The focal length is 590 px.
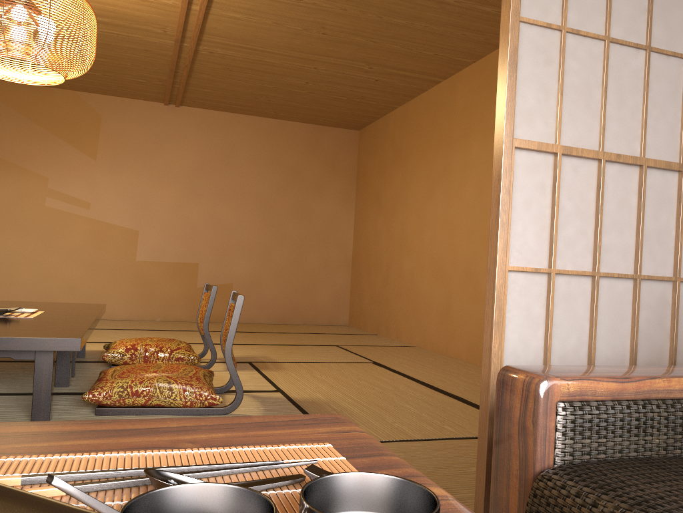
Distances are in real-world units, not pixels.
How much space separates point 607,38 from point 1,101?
6.52 metres

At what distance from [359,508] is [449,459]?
1934mm

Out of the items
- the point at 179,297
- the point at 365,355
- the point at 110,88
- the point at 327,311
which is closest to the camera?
the point at 365,355

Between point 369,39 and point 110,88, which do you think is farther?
point 110,88

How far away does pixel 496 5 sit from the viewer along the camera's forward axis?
3.92 metres

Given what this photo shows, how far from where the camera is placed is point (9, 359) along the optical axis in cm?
380

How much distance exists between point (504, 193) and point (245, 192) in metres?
5.99

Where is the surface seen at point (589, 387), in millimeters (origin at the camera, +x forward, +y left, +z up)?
(943, -396, -190)

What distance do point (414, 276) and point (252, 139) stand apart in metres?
2.75

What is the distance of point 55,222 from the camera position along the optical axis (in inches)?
254

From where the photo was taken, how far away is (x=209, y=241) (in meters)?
6.99

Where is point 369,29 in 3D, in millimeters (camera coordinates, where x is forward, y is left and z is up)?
(4434, -208, 1787)

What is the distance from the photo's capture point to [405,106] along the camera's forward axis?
6258mm

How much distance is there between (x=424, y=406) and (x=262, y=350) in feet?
6.82

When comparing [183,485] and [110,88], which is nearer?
[183,485]

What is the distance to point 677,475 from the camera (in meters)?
0.84

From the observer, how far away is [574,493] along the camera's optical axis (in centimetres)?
81

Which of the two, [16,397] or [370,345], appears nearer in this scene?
[16,397]

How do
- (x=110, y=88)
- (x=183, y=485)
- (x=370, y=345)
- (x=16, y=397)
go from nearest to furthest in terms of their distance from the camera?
(x=183, y=485) → (x=16, y=397) → (x=370, y=345) → (x=110, y=88)

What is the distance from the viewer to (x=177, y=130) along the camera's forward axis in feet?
22.5

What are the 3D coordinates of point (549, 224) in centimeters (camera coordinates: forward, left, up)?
(256, -90, 19)

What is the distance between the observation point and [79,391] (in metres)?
2.99

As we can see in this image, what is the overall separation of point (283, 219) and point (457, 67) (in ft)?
9.76
